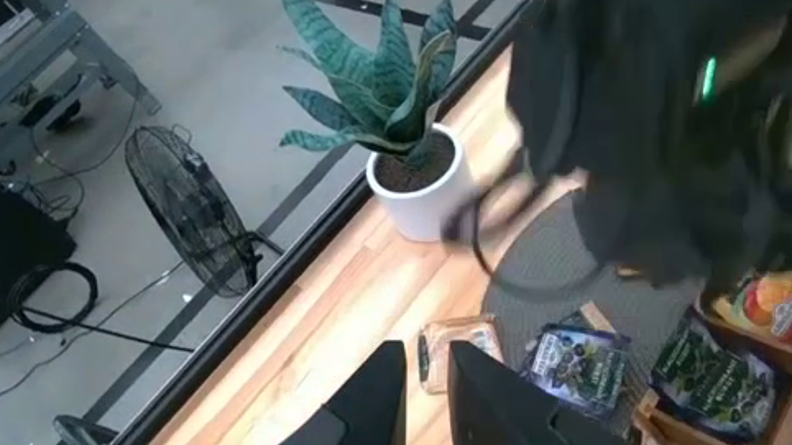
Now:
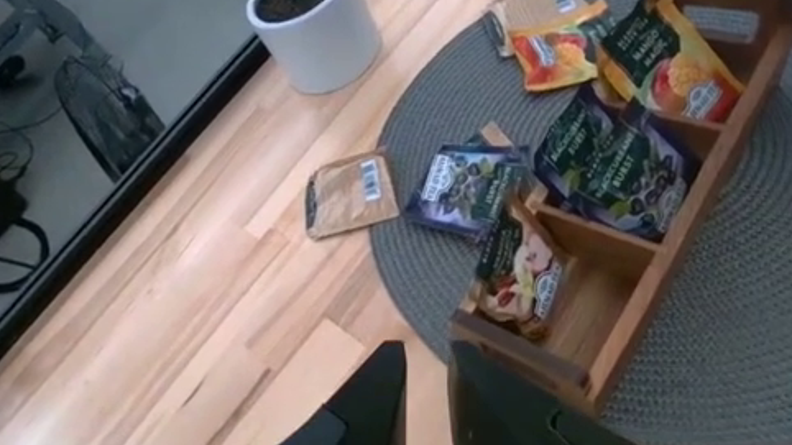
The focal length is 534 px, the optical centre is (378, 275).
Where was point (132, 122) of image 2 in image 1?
[191, 184]
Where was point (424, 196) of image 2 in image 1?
[534, 369]
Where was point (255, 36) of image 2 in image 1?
[363, 180]
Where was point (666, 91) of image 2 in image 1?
[755, 307]
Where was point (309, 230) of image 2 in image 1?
[423, 383]
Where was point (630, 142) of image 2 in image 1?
[733, 367]
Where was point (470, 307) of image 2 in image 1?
out of view
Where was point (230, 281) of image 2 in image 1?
hidden
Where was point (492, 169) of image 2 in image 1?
[595, 351]
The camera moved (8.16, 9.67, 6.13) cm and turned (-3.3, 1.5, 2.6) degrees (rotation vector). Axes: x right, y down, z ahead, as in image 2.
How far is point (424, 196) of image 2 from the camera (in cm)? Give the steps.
In image 1: (534, 369)
Lens distortion: small
Without the rotation = (534, 369) rotated by (3.3, -1.5, -2.6) degrees = (521, 330)
Parallax in y = 330 - 196 = 134 px
Pixels from centre = 330 - 275 = 55 px
Depth = (focal length × move down - pixels from centre × move ahead) / parallax = (534 × 9.67 - 55 × 6.13) / 134 = (5163.78 - 337.15) / 134 = 4826.63 / 134 = 36.0 cm
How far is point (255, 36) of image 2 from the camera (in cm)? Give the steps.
In image 1: (363, 180)
Lens distortion: small
Without the rotation = (363, 180) rotated by (3.3, -1.5, -2.6) degrees = (344, 149)
Parallax in y = 149 - 36 = 113 px
Pixels from centre = 149 - 275 = -126 px
Depth = (focal length × move down - pixels from centre × move ahead) / parallax = (534 × 9.67 - (-126) × 6.13) / 113 = (5163.78 - (-772.38)) / 113 = 5936.16 / 113 = 52.5 cm
